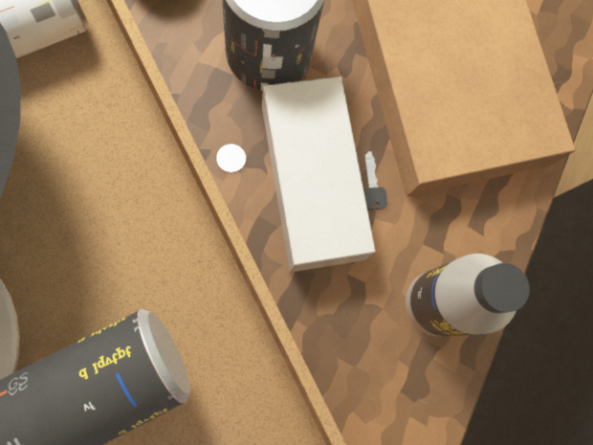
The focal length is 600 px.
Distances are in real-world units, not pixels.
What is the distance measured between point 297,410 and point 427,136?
0.778 ft

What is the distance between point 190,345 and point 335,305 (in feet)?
0.388

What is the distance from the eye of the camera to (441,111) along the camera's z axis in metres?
0.482

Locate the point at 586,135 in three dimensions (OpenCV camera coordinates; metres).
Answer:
(0.624, -0.187, 1.283)

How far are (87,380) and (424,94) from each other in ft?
1.069

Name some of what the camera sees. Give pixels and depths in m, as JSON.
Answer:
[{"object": "box", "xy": [317, 174], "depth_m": 0.460}, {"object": "can", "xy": [75, 401], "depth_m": 0.352}, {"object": "key", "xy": [373, 189], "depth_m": 0.504}]

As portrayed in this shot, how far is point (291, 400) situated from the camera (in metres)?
0.464

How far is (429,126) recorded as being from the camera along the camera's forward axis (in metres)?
0.478

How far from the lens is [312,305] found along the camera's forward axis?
0.483m

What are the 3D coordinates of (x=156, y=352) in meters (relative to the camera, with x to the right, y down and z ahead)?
(-0.084, 0.078, 0.360)

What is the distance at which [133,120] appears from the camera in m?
0.499

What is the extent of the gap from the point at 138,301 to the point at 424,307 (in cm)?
21.9

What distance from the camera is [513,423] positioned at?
0.968 meters

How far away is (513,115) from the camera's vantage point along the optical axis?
0.486 meters

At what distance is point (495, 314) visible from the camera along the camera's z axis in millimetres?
378

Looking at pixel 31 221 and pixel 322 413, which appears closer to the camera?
pixel 322 413
